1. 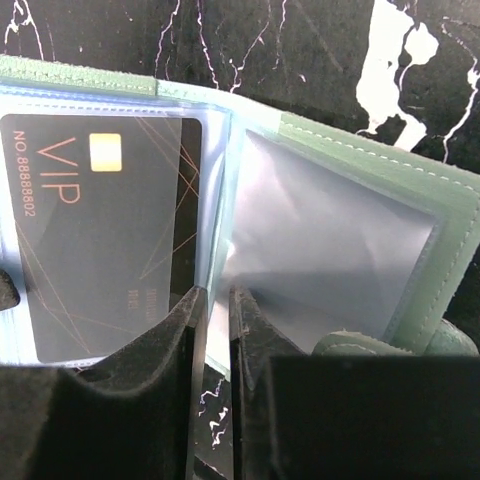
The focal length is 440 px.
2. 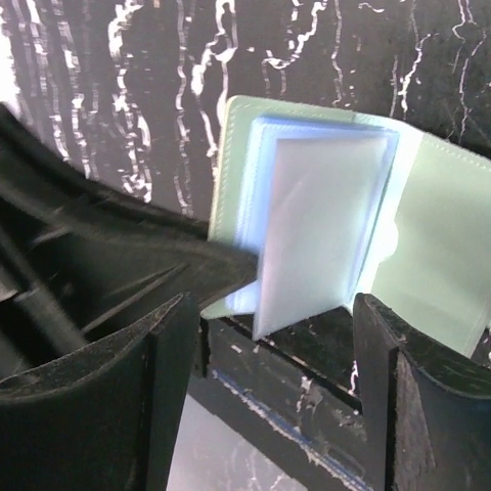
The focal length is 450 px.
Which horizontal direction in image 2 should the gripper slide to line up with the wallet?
right

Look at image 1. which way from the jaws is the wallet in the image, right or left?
right

